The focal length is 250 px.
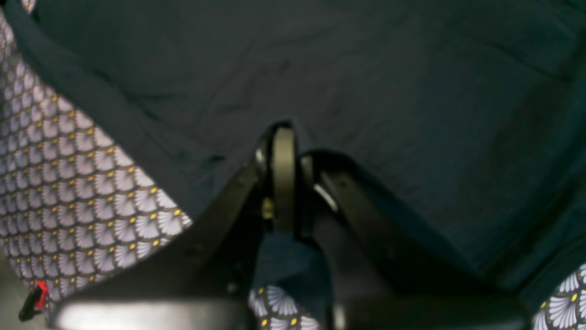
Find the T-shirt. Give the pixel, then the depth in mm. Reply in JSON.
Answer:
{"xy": [366, 68], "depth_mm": 225}

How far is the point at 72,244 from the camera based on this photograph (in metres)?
0.278

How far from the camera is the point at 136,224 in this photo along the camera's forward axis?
26.0 centimetres

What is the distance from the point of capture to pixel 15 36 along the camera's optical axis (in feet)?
1.015

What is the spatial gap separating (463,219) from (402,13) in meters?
0.182

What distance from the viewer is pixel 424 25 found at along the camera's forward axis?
0.714ft

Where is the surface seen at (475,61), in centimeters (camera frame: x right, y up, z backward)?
(15.1, 8.7, -20.7)

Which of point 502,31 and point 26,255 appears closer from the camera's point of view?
point 502,31

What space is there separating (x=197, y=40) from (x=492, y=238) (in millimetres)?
322

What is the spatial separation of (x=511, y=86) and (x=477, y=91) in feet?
0.082

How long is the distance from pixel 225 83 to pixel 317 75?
9.2 centimetres

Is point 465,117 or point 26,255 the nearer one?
point 465,117

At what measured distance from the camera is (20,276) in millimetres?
292

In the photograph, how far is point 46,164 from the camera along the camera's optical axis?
0.291m

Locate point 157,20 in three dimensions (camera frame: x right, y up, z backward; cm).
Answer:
(-15.1, 16.1, -27.6)

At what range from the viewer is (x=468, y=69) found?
0.208 m

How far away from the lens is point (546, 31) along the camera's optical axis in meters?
0.198
